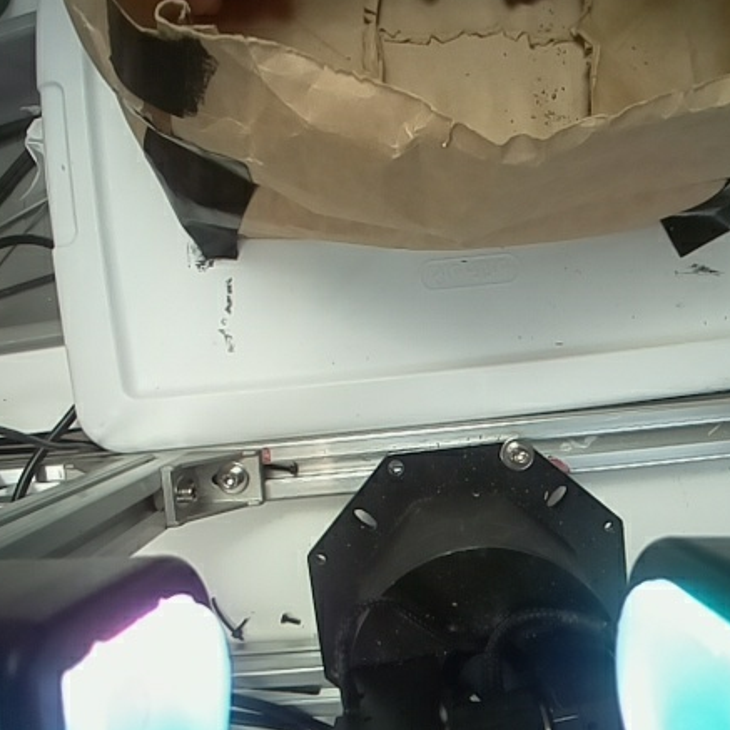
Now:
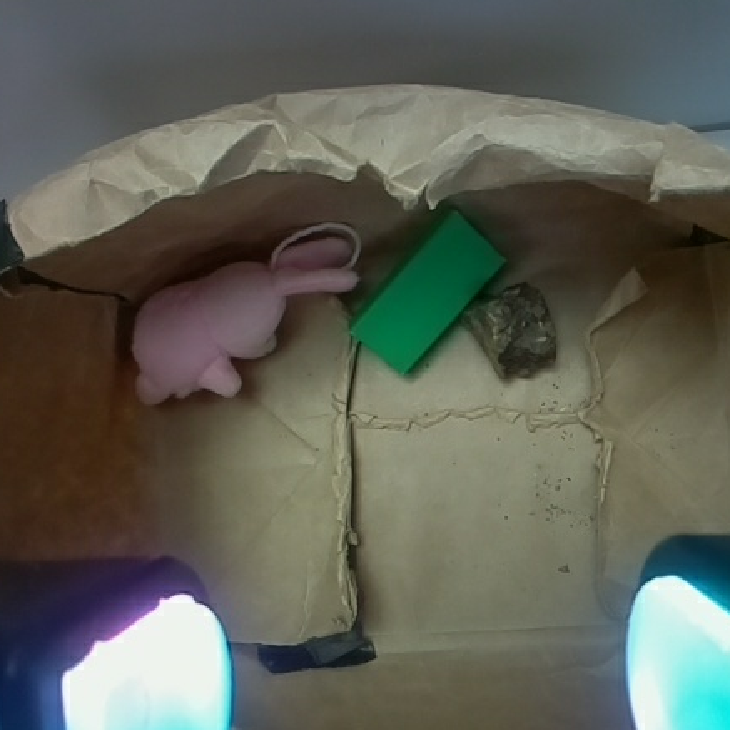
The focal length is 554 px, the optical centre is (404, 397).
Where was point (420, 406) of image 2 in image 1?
[438, 25]
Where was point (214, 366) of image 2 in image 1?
out of view
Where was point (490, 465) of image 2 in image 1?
[498, 72]
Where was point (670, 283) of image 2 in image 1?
out of view
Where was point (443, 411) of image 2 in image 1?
[458, 29]
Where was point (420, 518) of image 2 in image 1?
[440, 115]
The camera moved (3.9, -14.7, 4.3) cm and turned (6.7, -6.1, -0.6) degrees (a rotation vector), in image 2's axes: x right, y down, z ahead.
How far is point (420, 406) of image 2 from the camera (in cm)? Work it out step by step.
Same point in image 1: (438, 25)
Lens distortion: too large to triangulate
Estimated depth ≈ 22.2 cm
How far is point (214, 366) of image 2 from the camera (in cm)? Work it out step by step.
Same point in image 1: out of view, so can't triangulate
Estimated depth ≈ 19.6 cm
